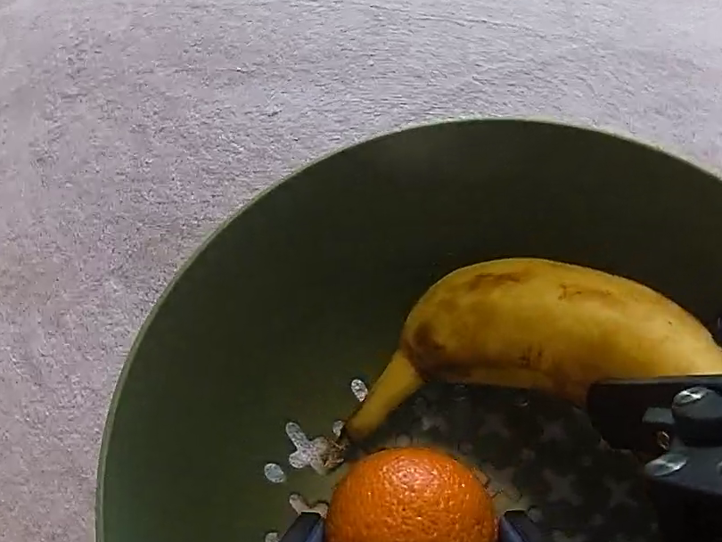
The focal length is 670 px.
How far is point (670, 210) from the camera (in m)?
0.179
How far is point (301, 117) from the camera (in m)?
0.275
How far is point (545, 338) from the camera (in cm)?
17.4
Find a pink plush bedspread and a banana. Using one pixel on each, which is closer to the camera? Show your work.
Pink plush bedspread: at (115, 2), depth ≈ 32.2 cm
Banana: at (531, 324), depth ≈ 17.6 cm
Comparison: 17.6 < 32.2
Answer: banana
